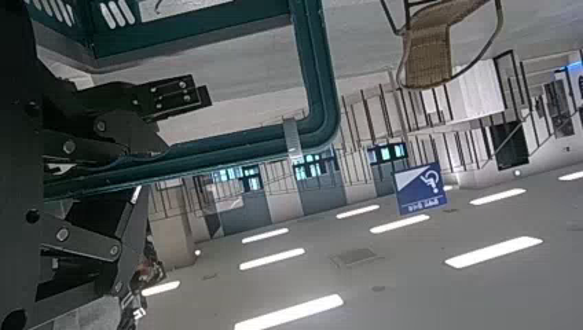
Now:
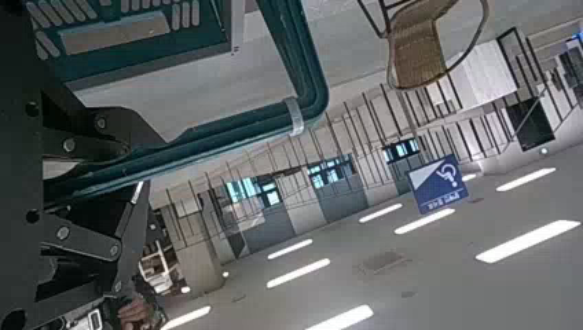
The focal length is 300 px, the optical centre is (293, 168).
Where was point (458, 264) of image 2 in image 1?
[428, 266]
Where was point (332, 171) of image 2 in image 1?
[316, 164]
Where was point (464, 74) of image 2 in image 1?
[458, 88]
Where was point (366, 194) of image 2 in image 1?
[346, 191]
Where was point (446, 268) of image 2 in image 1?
[416, 269]
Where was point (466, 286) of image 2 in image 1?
[434, 287]
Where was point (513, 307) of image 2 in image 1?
[474, 309]
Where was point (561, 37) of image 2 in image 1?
[551, 67]
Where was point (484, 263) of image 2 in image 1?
[452, 267]
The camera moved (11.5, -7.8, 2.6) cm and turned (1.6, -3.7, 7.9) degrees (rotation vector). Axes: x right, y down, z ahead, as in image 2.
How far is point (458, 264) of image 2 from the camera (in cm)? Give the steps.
Match in image 1: (428, 266)
Lens distortion: small
Without the rotation = (428, 266) rotated by (-1.6, 3.7, -7.9) degrees = (467, 257)
Parallax in x = 467 - 458 = 9 px, too small to triangulate
Depth ~ 359.9 cm
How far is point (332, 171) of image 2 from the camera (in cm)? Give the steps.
Match in image 1: (316, 164)
Lens distortion: small
Without the rotation = (316, 164) rotated by (-1.6, 3.7, -7.9) degrees = (335, 168)
Parallax in x = 335 - 332 = 3 px, too small to triangulate
Depth ~ 868.9 cm
